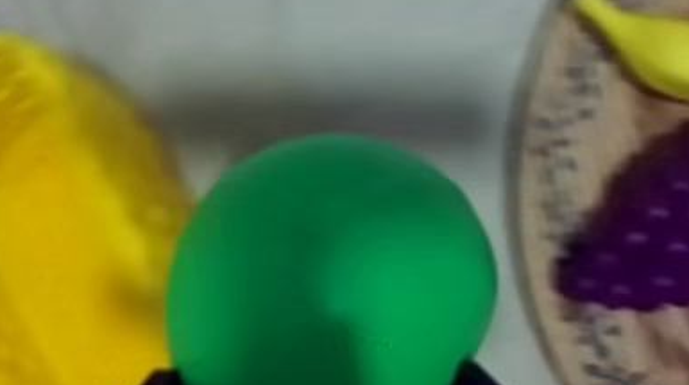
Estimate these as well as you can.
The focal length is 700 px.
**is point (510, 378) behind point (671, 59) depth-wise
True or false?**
true

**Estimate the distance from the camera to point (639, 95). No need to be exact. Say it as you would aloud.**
two hundred ninety-seven millimetres

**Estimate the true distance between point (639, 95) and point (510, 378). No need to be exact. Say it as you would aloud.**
one hundred forty-nine millimetres

